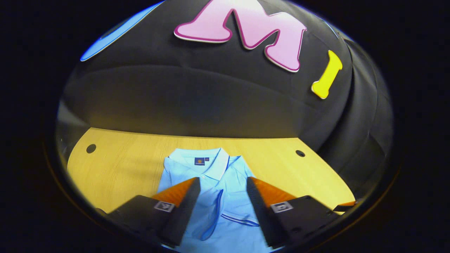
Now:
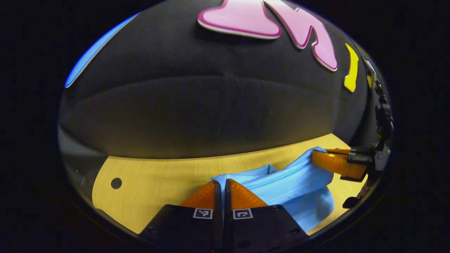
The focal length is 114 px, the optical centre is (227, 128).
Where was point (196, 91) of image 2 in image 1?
[163, 77]
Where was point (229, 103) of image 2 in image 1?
[184, 88]
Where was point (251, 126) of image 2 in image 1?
[202, 110]
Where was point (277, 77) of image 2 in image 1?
[224, 70]
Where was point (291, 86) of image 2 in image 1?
[238, 79]
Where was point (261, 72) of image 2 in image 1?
[209, 66]
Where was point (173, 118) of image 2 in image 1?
[146, 95]
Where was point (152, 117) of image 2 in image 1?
[133, 93]
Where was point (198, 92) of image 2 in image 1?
[164, 77]
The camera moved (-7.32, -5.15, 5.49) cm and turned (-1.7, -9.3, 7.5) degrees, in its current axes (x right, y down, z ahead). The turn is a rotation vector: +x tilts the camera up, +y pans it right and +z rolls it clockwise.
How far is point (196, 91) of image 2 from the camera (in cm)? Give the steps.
In image 1: (163, 77)
Lens distortion: too large to triangulate
Depth ≈ 14.6 cm
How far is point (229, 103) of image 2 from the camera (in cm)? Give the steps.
In image 1: (184, 88)
Lens distortion: too large to triangulate
Depth ≈ 17.6 cm
